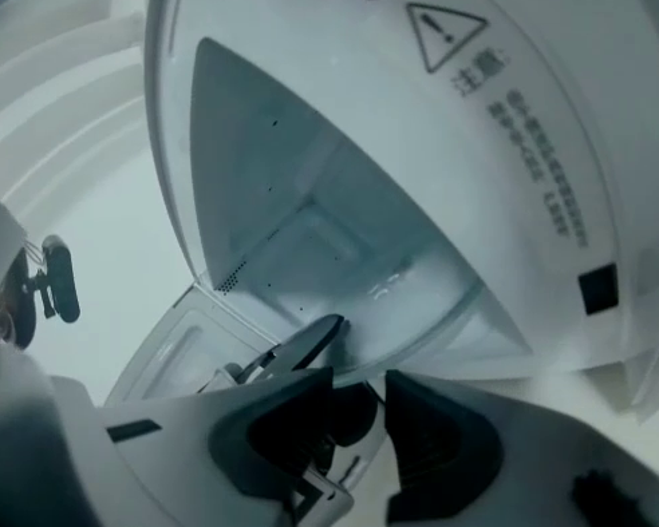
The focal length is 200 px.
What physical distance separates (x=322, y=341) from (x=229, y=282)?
0.177 m

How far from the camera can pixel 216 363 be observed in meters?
0.239

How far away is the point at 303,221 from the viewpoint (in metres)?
0.372

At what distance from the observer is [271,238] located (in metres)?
0.325

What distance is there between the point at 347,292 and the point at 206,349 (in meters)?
0.233

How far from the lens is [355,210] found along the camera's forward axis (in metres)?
0.376

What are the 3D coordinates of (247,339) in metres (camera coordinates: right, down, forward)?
(-0.114, 0.101, 0.260)

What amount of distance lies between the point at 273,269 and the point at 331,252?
0.119 metres

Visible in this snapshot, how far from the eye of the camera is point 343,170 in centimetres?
31.9

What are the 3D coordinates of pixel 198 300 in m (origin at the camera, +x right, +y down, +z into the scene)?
(-0.176, 0.048, 0.251)

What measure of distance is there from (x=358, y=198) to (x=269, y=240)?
0.556 ft

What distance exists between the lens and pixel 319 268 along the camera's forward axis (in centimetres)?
36.7

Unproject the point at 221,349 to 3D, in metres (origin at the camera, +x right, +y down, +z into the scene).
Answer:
(-0.146, 0.113, 0.246)

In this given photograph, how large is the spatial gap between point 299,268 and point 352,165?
192 mm

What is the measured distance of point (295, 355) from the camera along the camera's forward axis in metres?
0.151

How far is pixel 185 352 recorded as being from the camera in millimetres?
224

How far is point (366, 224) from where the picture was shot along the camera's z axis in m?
0.391

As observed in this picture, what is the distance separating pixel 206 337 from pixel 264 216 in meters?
0.176
